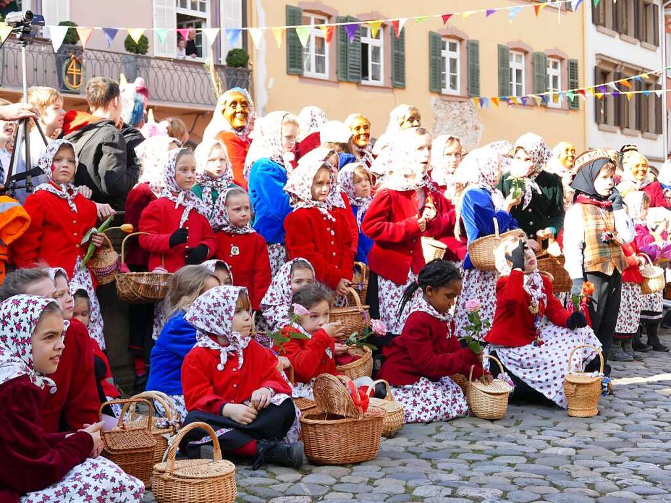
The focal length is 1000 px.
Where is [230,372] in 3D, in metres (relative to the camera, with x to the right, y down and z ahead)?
(-0.60, 0.69, 5.70)

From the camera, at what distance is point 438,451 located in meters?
6.11

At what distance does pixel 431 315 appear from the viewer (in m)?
7.27

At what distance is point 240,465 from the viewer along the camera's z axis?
5.69m

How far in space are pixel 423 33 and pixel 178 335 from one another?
774 inches

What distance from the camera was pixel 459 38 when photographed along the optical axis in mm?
25719

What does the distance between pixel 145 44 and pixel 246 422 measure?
14.6 m

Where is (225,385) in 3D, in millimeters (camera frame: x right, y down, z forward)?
(-622, 758, 5684)

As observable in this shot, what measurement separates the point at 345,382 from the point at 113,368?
271 cm

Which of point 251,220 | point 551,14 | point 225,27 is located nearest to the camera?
point 251,220

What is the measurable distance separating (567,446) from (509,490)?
1.23 meters

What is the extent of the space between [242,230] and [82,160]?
1.38m

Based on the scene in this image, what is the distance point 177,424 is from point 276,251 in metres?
2.99

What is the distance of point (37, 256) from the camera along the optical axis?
695 centimetres

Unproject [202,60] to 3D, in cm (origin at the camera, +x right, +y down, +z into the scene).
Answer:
(-272, -388, 2041)

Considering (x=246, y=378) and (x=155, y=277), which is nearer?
(x=246, y=378)

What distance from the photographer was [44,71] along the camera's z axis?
18.0 m

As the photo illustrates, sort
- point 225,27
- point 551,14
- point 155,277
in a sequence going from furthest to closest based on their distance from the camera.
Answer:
point 551,14, point 225,27, point 155,277

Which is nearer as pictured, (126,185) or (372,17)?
(126,185)

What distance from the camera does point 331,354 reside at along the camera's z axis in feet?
22.3

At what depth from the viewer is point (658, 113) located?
1347 inches

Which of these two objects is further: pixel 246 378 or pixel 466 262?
pixel 466 262

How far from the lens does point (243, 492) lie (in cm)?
509
